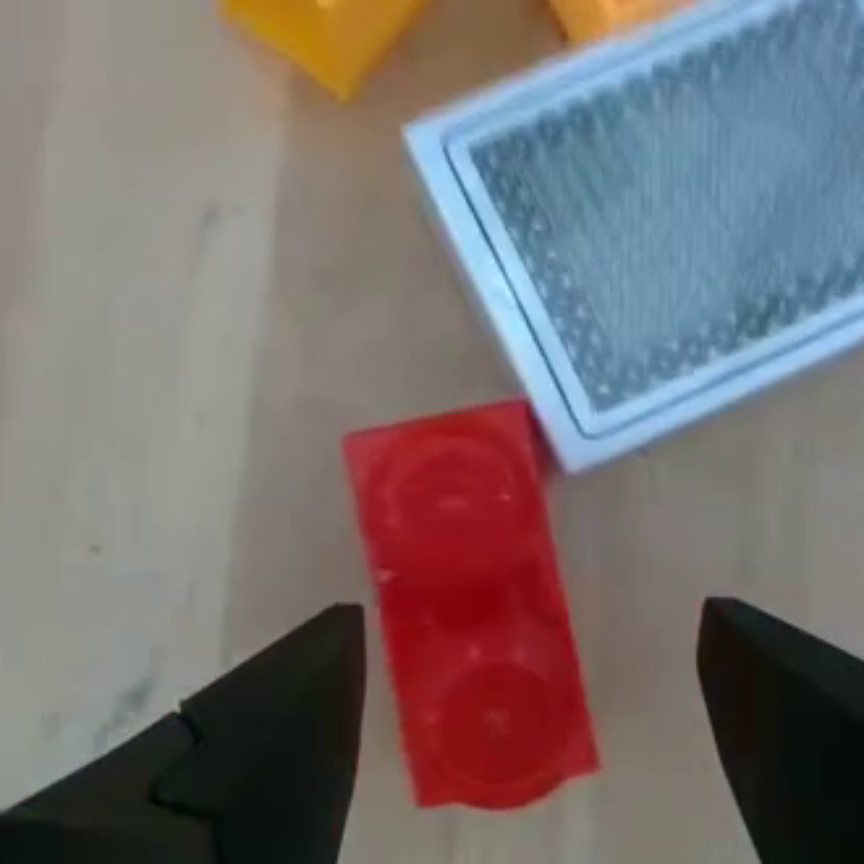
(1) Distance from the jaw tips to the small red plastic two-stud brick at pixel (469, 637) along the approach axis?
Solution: 0.013 meters forward.
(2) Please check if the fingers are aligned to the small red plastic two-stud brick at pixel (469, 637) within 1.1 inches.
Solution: yep
